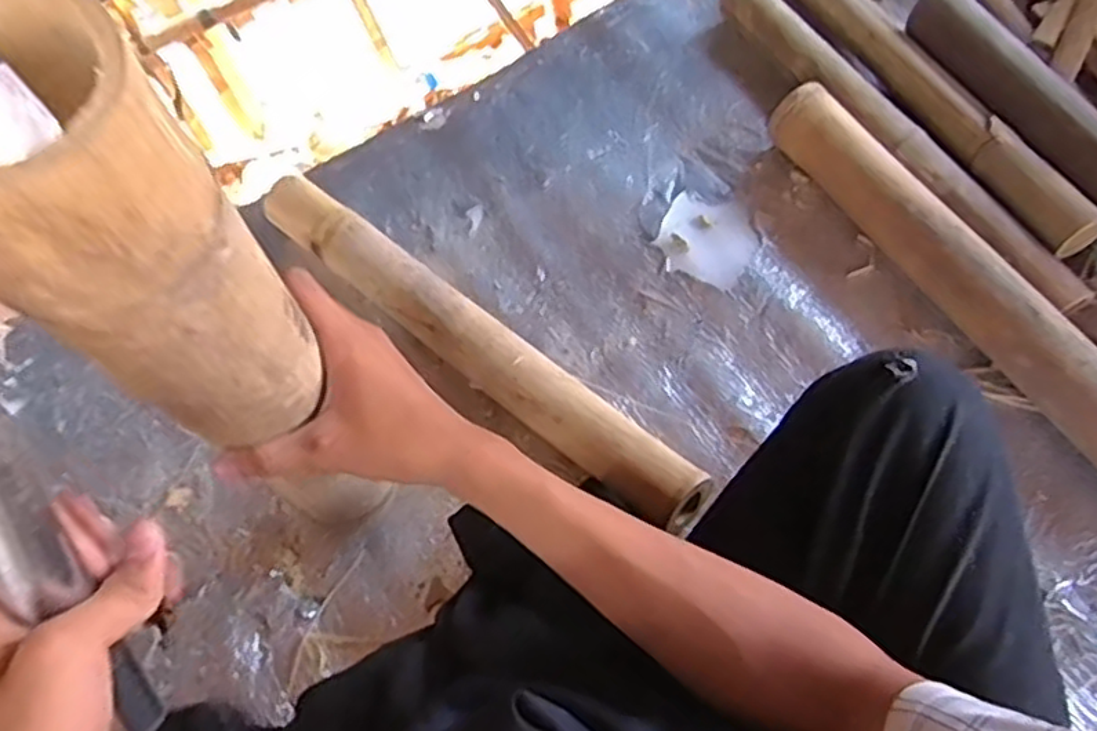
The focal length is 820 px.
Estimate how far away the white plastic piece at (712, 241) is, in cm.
81.8
